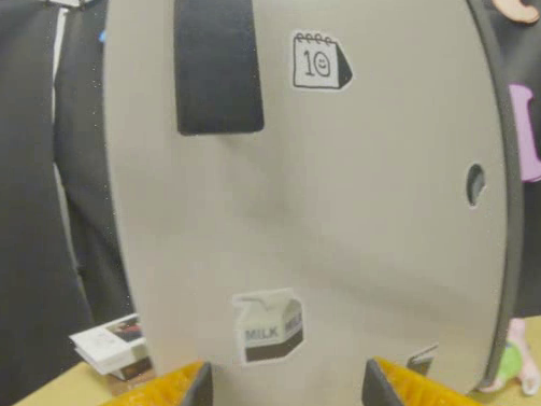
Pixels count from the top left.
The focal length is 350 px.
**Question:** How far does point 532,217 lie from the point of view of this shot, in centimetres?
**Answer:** Close to 77.1 cm.

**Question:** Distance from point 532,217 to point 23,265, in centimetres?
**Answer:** roughly 147.5 cm

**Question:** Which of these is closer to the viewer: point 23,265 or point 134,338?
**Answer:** Point 134,338, I think.

